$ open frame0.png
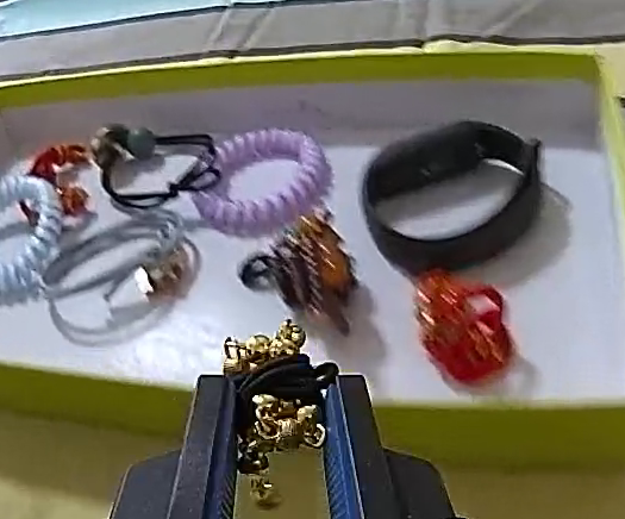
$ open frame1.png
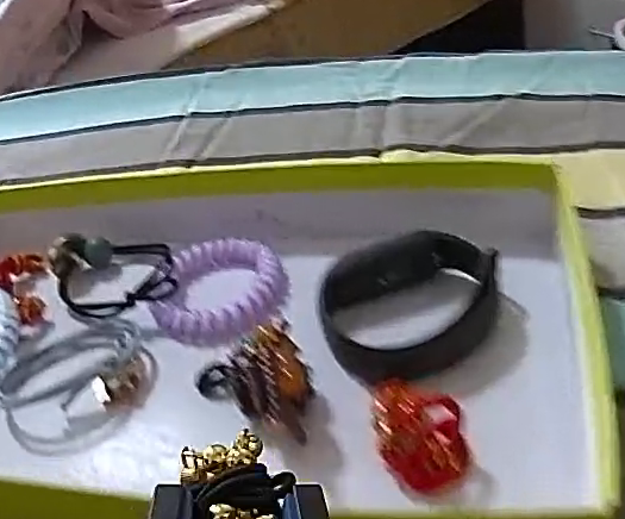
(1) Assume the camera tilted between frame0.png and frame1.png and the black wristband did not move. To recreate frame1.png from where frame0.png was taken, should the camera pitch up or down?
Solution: up
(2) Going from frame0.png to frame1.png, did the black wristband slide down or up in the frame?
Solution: down
